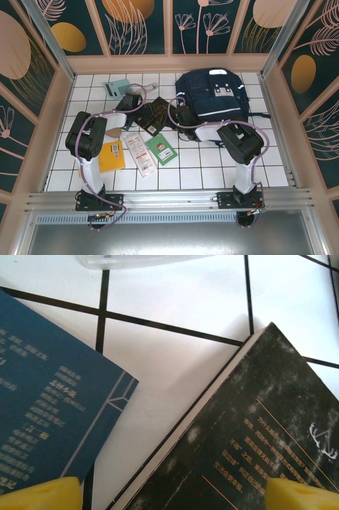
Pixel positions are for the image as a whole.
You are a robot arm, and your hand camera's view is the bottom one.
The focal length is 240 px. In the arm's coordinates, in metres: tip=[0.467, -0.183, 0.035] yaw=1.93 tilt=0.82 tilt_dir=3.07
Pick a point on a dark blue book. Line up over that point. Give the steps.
Dark blue book: at (38, 420)
Going straight down, the gripper lands at: (164, 487)
Gap right in the image ≈ -0.052 m
Gap up in the image ≈ 0.026 m
Image right, in the arm's axes = (cos(yaw), sin(yaw)) = (cos(1.93), sin(1.93)) = (-0.352, 0.936)
Image up, in the arm's axes = (-sin(yaw), cos(yaw)) = (-0.936, -0.352)
Move = gap right × image right + gap up × image up = -0.052 × (-0.352, 0.936) + 0.026 × (-0.936, -0.352) = (-0.006, -0.058) m
Goal = tip + move = (0.467, -0.183) + (-0.006, -0.058) = (0.461, -0.241) m
Distance to move = √((-0.006)² + (-0.058)²) = 0.058 m
Lined up before the move (within 0.02 m)? 0.058 ≥ 0.02, so no
